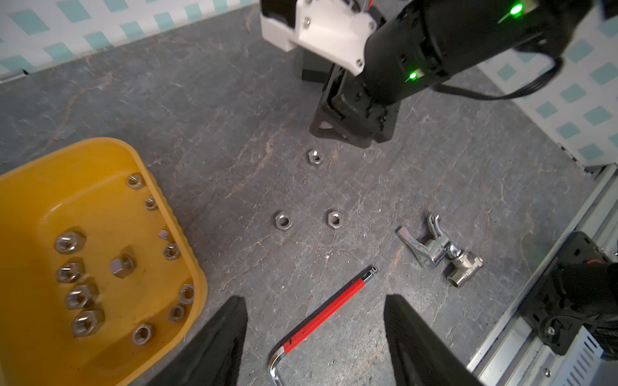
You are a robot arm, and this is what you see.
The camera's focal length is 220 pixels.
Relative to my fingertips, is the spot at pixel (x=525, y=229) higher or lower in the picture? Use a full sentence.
The spot at pixel (x=525, y=229) is higher in the picture.
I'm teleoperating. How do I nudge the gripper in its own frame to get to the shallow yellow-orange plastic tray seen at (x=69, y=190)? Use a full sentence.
Shift 31.7 centimeters to the left, 4.3 centimeters down and 18.7 centimeters forward.
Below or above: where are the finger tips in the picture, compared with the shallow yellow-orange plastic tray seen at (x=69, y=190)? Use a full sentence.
In the picture, the finger tips are below the shallow yellow-orange plastic tray seen at (x=69, y=190).
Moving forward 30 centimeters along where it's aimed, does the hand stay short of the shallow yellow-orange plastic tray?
No
